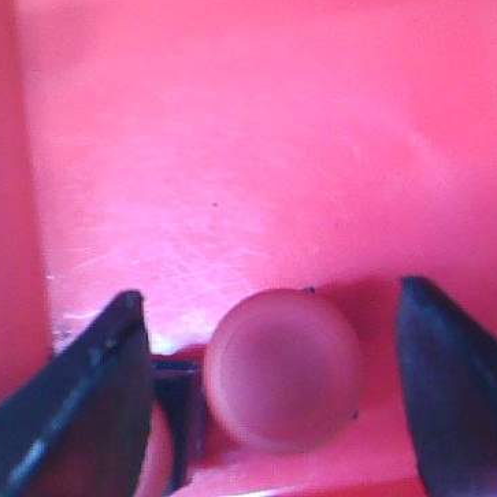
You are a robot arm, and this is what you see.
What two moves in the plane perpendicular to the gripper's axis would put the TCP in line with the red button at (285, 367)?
right: 0.1 centimetres / down: 3.3 centimetres

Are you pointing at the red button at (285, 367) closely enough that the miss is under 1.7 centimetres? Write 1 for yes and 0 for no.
0

